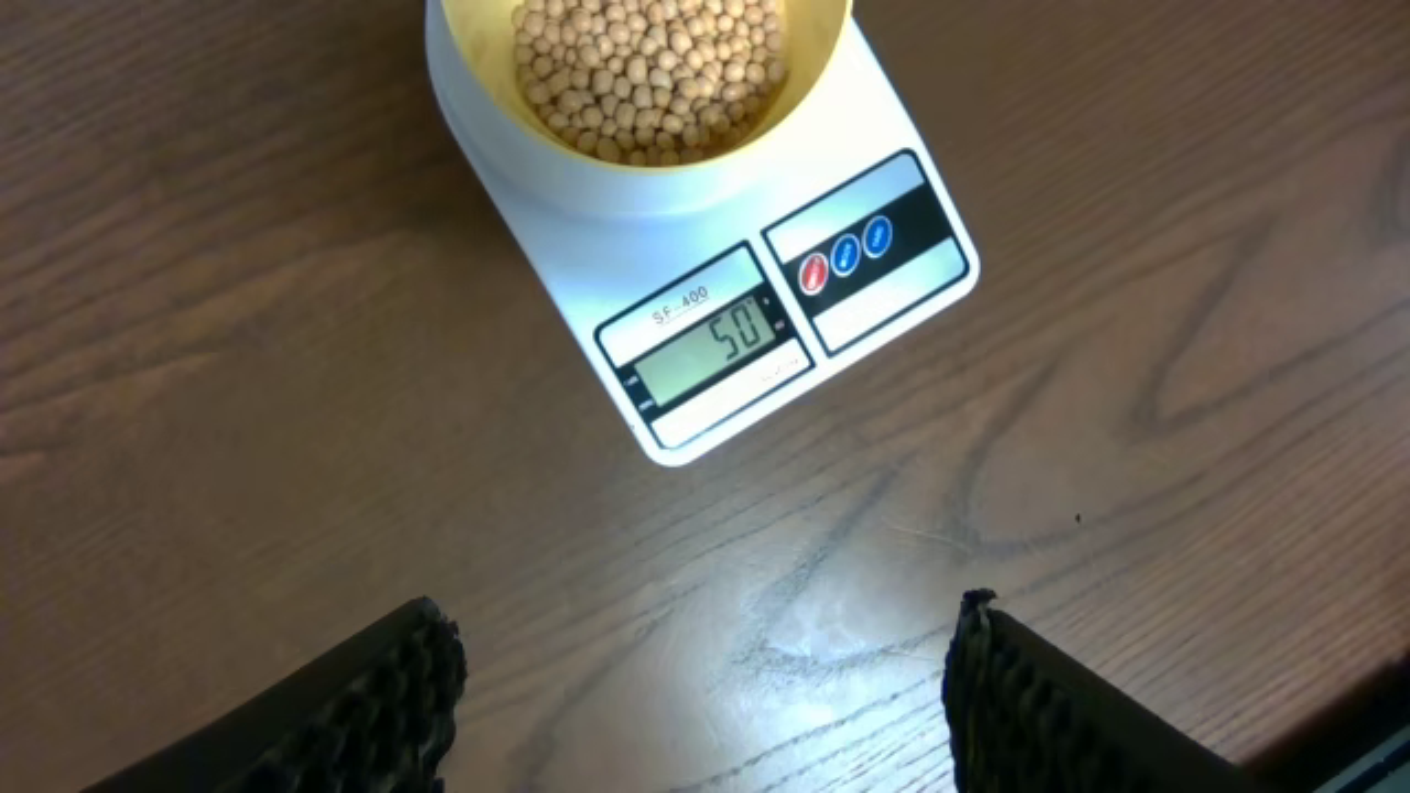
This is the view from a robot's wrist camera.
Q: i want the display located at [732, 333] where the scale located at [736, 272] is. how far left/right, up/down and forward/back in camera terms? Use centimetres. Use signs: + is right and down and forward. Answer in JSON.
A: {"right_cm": 0.2, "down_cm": -2.3, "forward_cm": -0.4}
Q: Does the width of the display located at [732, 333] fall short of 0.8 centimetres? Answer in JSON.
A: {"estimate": false}
